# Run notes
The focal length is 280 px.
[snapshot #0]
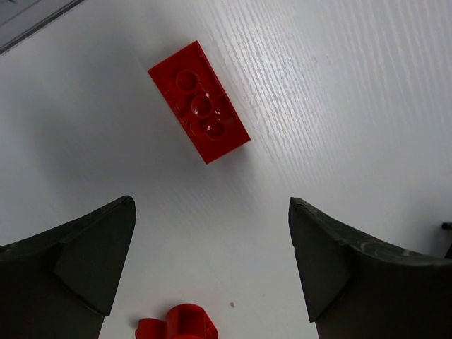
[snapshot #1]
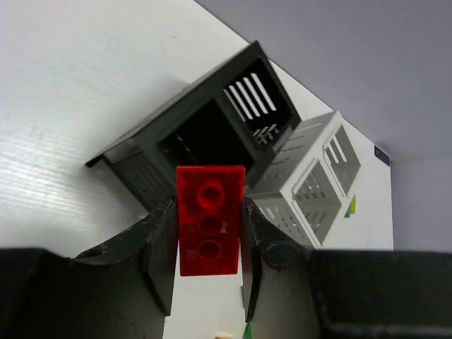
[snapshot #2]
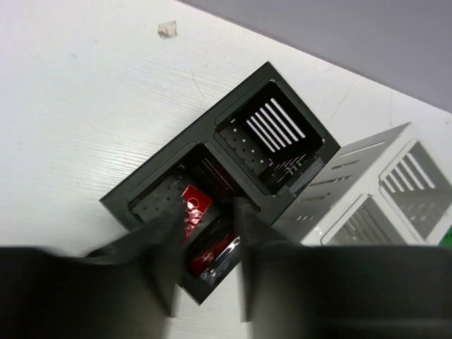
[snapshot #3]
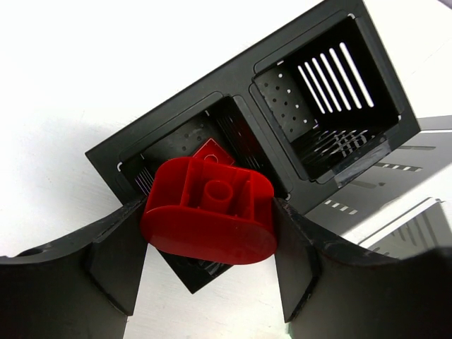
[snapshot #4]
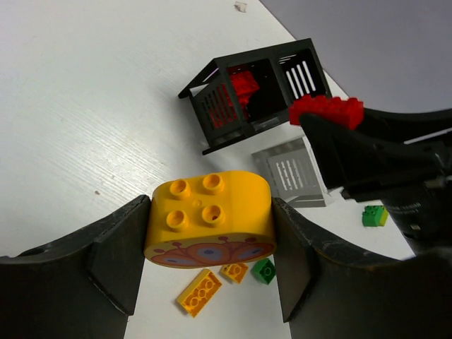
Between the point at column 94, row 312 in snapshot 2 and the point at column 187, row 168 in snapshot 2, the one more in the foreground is the point at column 94, row 312 in snapshot 2.
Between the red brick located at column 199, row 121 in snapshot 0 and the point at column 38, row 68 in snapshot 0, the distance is 0.103 meters.
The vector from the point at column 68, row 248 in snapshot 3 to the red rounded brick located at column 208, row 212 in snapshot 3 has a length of 0.053 meters.
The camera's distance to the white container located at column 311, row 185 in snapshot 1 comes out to 0.376 meters.
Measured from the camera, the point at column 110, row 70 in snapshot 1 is 0.324 meters away.
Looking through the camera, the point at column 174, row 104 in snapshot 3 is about 0.154 meters away.
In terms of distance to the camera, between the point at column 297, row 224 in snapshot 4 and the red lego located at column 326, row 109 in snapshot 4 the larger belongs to the red lego located at column 326, row 109 in snapshot 4.
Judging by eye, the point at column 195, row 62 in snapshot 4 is 0.475 meters from the camera.
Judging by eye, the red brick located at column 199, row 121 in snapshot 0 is 0.163 meters from the camera.
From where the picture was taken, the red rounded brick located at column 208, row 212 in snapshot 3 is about 0.114 meters away.
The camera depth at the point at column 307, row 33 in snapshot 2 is 0.398 meters.
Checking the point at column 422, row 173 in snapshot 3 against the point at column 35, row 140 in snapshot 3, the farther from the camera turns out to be the point at column 35, row 140 in snapshot 3.
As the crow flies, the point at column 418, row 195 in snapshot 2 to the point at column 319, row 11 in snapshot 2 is 0.262 meters.
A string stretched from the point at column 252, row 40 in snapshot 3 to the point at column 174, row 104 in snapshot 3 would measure 0.176 meters.
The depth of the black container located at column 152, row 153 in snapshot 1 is 0.201 meters.
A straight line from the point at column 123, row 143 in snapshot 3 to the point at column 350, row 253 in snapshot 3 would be 0.124 meters long.
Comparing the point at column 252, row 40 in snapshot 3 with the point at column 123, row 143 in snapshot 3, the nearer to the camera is the point at column 123, row 143 in snapshot 3.
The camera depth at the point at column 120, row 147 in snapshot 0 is 0.187 meters.
